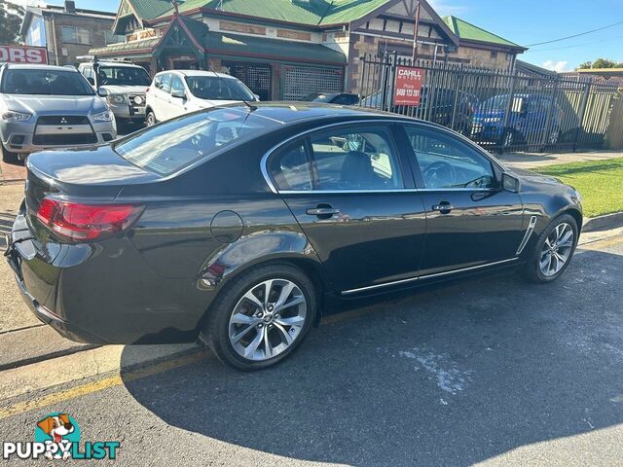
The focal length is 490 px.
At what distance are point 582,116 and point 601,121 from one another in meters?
1.30

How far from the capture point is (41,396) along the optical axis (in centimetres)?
279

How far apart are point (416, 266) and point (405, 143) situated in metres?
0.92

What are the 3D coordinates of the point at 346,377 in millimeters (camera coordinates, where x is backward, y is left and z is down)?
(-3129, -222, 923)

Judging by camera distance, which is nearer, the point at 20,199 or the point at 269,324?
the point at 269,324

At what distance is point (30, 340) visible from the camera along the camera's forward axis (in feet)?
10.8

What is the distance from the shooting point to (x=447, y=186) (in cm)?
385

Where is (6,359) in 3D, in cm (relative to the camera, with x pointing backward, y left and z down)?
(-306, 192, 79)

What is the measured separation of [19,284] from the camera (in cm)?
292

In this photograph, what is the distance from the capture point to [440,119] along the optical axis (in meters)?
11.8

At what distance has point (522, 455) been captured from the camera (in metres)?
2.55

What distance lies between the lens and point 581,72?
149 feet

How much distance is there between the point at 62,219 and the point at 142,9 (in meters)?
28.6

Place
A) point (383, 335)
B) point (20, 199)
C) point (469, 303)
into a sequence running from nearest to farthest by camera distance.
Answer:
point (383, 335) → point (469, 303) → point (20, 199)

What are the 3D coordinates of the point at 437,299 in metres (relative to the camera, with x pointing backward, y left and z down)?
(-4.39, -1.14, 0.59)

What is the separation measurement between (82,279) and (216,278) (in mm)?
693

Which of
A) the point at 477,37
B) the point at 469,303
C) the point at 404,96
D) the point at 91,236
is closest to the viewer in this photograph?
the point at 91,236

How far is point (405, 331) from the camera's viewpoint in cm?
378

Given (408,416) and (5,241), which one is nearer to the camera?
(408,416)

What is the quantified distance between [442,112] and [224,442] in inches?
423

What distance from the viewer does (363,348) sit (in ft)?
11.4

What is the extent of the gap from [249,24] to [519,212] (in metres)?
21.5

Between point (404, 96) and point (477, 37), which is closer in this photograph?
point (404, 96)
